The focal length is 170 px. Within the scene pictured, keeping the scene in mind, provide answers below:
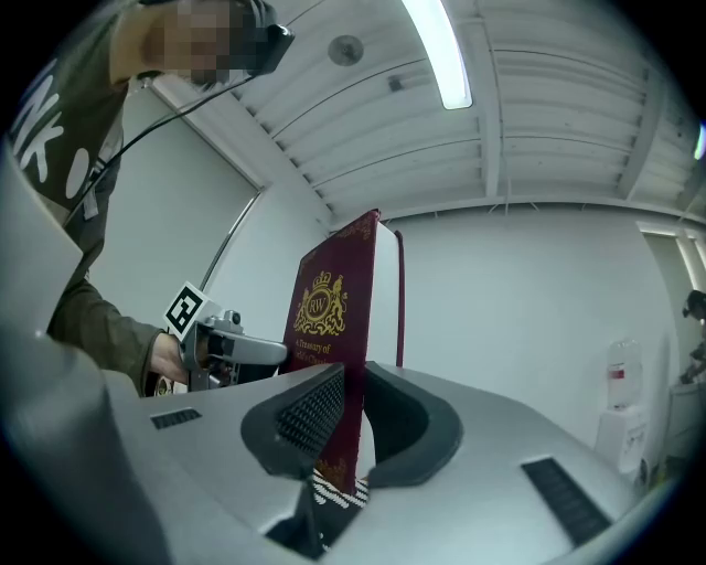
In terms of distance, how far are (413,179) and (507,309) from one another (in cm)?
142.6

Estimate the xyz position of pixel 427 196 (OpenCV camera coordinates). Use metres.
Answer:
(0.749, -0.881, 1.521)

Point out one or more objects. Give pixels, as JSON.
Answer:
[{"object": "cover", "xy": [331, 331]}]

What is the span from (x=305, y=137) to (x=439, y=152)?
1.257 metres

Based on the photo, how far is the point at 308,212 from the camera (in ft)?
6.005

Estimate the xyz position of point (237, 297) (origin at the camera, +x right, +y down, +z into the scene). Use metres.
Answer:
(-1.031, 0.129, 1.298)

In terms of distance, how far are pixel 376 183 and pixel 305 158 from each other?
808mm

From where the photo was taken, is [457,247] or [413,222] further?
[413,222]

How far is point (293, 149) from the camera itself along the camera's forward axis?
4.600ft

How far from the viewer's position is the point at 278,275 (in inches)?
63.00

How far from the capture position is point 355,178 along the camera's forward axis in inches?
62.34

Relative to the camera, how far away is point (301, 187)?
5.626 feet

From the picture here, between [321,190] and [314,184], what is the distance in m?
0.101

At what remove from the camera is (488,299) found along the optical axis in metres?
1.081

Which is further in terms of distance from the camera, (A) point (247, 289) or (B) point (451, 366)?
(A) point (247, 289)

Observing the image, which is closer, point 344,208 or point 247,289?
point 247,289

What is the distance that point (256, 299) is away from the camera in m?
1.430

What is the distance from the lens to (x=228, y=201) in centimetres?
128.6
